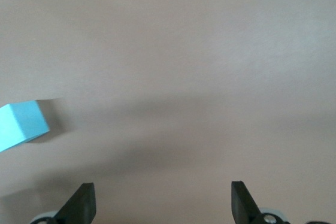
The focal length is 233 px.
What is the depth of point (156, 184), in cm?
40.2
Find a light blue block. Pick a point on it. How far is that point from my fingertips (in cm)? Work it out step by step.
Where the fingertips would meet: at (164, 184), depth ≈ 16.4 cm
Light blue block: at (16, 126), depth ≈ 35.7 cm
Forward = object depth - fingertip depth = 35.7 - 16.4 = 19.3 cm
Right of the fingertips ≈ -24.2 cm
Down from the fingertips ≈ -1.9 cm
Total distance = sqrt(forward^2 + right^2 + down^2) = sqrt(19.3^2 + (-24.2)^2 + (-1.9)^2) = 31.0 cm
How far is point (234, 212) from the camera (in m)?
0.145
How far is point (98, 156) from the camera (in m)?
0.410
